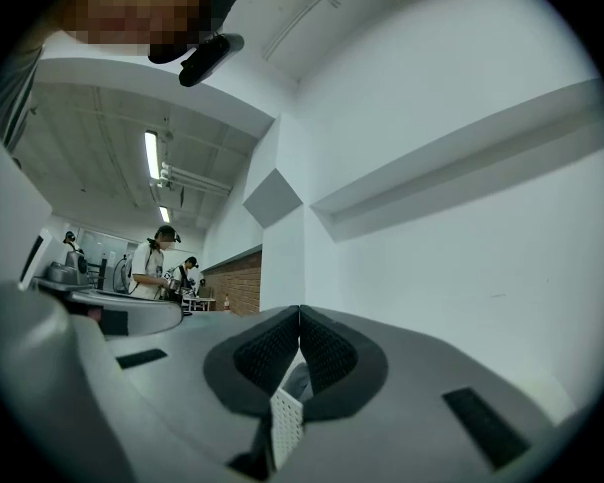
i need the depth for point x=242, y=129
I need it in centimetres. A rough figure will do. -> Roughly 84 centimetres from the viewpoint.
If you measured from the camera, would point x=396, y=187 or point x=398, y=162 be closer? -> Point x=398, y=162 is nearer.
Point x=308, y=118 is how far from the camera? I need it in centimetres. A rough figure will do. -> 80 centimetres from the camera.
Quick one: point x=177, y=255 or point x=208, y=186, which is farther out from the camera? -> I think point x=177, y=255.
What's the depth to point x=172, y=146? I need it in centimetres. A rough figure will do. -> That's 175 centimetres.
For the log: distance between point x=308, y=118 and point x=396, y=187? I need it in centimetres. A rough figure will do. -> Close to 73 centimetres.
